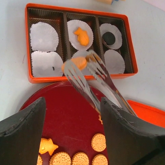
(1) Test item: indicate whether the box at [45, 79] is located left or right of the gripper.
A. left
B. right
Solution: A
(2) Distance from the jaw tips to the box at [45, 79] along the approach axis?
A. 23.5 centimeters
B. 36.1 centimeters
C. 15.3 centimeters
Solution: C
